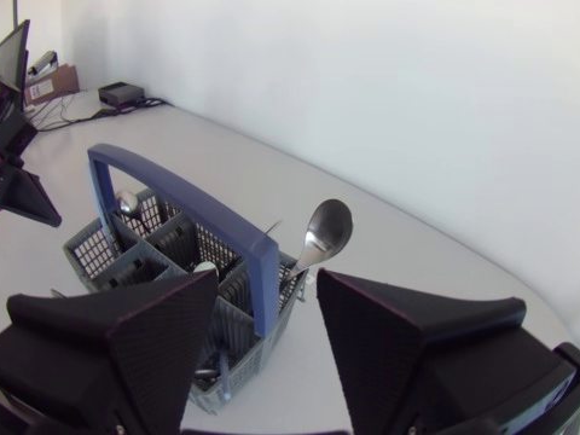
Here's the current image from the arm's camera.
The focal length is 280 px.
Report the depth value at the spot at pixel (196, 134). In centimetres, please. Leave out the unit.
68.1
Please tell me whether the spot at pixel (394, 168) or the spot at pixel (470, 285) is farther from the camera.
spot at pixel (394, 168)
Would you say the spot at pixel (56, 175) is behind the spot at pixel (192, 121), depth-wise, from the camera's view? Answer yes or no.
No.
